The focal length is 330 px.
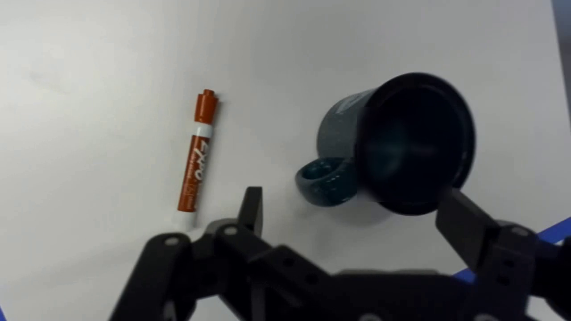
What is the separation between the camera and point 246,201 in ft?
0.46

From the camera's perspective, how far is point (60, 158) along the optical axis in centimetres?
26.0

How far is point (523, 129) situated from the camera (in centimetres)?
37.8

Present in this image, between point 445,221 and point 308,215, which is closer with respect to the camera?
point 445,221

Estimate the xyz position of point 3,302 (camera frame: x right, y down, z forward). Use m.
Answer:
(-0.223, 0.110, 0.258)

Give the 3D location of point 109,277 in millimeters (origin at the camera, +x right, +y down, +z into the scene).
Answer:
(-151, 97, 277)

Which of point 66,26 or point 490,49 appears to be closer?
point 66,26

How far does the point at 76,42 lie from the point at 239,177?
0.548ft

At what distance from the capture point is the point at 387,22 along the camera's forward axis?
1.056ft

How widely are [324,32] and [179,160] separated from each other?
0.18 metres

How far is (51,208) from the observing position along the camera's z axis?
0.26m

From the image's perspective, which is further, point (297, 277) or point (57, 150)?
point (57, 150)

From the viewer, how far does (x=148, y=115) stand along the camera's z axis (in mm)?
273

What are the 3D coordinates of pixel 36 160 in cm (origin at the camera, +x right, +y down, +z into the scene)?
(-19.6, -0.1, 25.6)

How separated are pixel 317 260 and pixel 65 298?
0.22m

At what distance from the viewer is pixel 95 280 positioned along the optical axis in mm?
274

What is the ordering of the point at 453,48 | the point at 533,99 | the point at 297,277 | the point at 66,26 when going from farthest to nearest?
the point at 533,99 > the point at 453,48 > the point at 66,26 > the point at 297,277

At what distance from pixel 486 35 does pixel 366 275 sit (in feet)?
1.19

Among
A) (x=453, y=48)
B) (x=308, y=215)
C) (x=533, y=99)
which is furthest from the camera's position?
(x=533, y=99)

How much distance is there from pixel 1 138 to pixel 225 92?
17.2cm

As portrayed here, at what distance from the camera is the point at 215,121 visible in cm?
28.7

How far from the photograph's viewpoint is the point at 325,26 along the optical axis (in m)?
0.31

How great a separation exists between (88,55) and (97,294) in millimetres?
196
